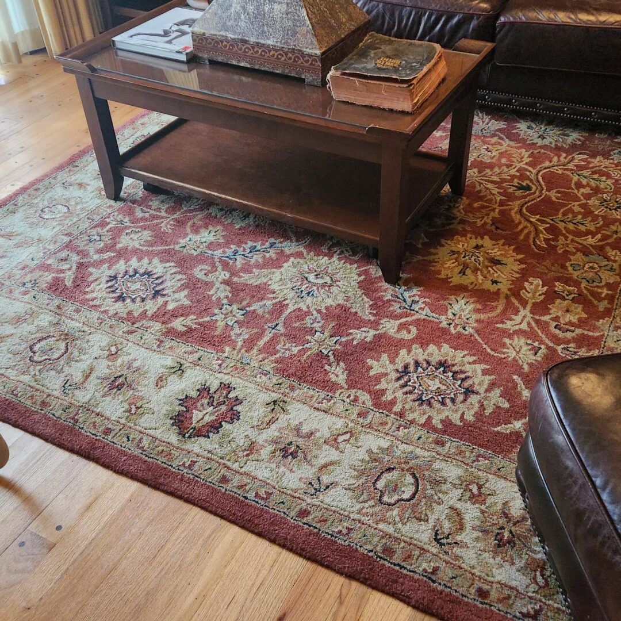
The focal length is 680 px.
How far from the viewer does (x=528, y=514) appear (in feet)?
4.18

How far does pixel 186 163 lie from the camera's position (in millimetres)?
2107

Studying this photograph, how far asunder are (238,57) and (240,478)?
1118 mm

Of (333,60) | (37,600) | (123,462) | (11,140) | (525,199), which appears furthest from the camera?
(11,140)

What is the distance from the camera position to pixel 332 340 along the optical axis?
1.66m

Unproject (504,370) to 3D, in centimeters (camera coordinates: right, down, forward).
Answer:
(45, 14, 156)

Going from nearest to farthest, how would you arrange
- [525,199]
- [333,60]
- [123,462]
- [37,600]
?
[37,600], [123,462], [333,60], [525,199]

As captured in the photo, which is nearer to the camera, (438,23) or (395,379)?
(395,379)

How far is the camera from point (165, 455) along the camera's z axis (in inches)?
55.2

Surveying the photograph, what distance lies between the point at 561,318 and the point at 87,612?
1250 mm

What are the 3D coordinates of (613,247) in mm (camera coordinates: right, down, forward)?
(860, -179, 1918)

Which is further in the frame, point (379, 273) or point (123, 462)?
point (379, 273)

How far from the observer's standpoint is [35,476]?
138 cm

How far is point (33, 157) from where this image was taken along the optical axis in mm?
2469

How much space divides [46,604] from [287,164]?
4.52 ft

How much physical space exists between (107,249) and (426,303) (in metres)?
0.94

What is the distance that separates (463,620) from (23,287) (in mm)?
1399

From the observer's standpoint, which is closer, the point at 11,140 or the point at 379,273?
the point at 379,273

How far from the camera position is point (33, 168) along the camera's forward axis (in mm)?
2408

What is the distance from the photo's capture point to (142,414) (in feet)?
4.88

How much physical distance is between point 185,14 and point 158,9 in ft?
0.49

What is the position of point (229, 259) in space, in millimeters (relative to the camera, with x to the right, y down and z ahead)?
(-231, -146, 1934)

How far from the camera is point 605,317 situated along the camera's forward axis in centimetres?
169
